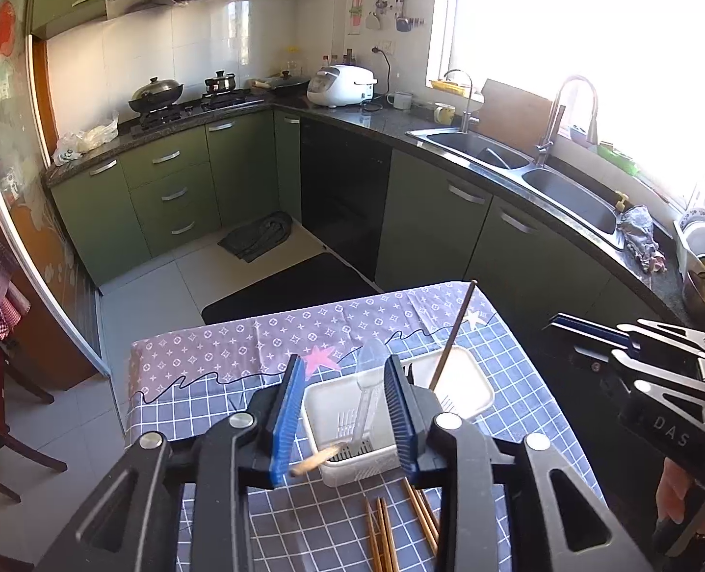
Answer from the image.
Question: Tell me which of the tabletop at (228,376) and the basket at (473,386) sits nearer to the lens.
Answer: The basket.

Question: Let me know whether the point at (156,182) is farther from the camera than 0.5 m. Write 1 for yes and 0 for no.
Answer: 1

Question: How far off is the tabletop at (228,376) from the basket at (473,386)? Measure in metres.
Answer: 0.31 m.

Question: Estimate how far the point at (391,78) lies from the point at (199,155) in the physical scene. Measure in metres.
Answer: 1.11 m.

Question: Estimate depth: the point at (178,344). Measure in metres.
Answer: 0.40 m.

